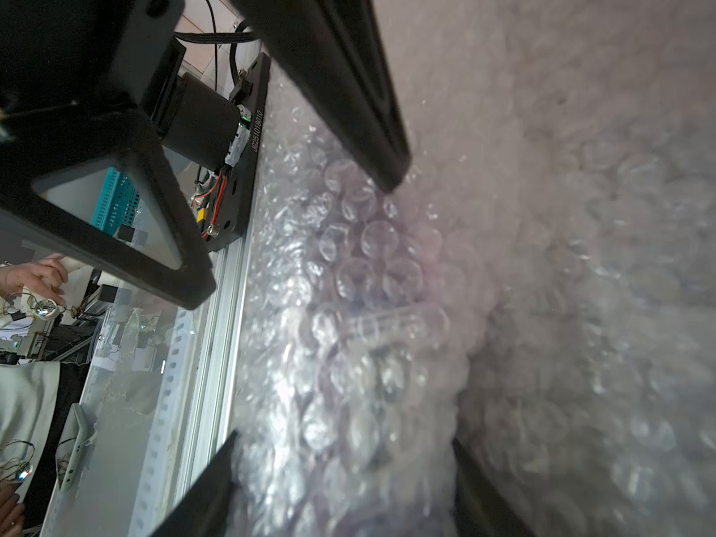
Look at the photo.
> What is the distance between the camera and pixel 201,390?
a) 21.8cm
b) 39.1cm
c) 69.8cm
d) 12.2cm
a)
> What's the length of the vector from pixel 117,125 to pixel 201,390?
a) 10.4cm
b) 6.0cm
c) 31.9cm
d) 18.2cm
d)
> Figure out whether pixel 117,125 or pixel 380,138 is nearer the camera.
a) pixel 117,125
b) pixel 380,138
b)
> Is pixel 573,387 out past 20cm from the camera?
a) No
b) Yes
a)
